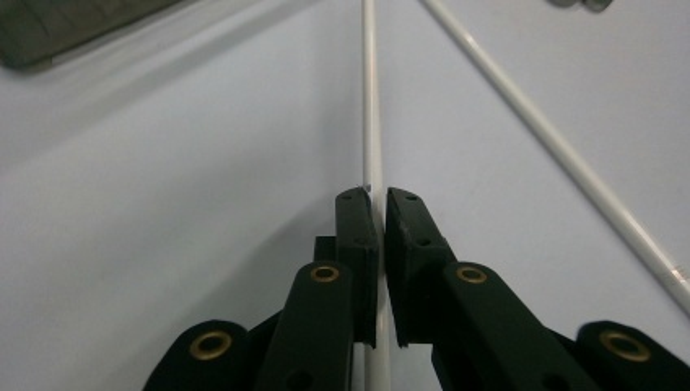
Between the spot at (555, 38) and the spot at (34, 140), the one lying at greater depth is the spot at (555, 38).
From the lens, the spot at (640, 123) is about 16.6cm away.
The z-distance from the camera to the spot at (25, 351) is 10.2cm.
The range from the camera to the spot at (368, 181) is 12.0cm.
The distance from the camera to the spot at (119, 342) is 10.6cm.
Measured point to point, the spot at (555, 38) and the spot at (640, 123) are 5.8cm apart.
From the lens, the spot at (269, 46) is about 15.6cm away.
